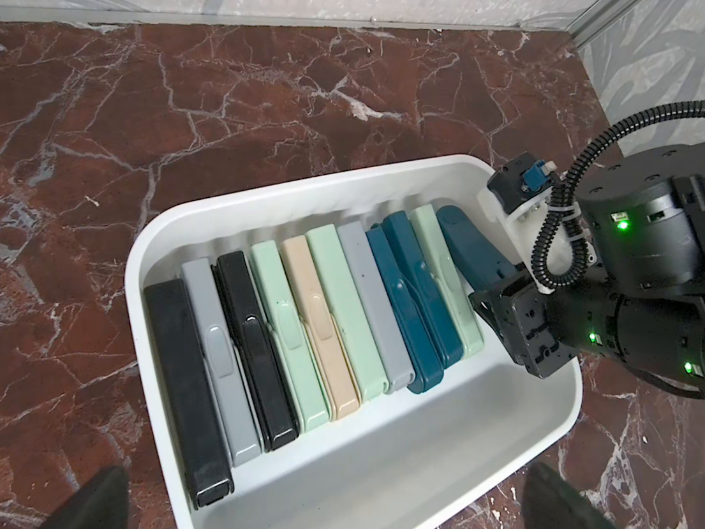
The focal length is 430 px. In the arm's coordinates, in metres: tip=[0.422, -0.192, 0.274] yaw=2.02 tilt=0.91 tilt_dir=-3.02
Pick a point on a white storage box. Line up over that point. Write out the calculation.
White storage box: at (346, 495)
Spot straight below the gripper: (195, 446)
Offset right in the picture ≈ 0.121 m
Offset up in the picture ≈ -0.036 m
Picture right, in the arm's axes = (cos(yaw), sin(yaw)) = (cos(2.02), sin(2.02)) = (-0.434, 0.901)
Picture up, in the arm's axes = (-sin(yaw), cos(yaw)) = (-0.901, -0.434)
Move = offset right · picture right + offset up · picture up = 0.121 · (-0.434, 0.901) + (-0.036) · (-0.901, -0.434) = (-0.020, 0.125) m
New position = tip + move = (0.422, -0.192) + (-0.020, 0.125) = (0.402, -0.067) m
Length of the move = √((-0.020)² + 0.125²) = 0.127 m
Lined up before moving (within 0.02 m)? 0.127 ≥ 0.02, so no
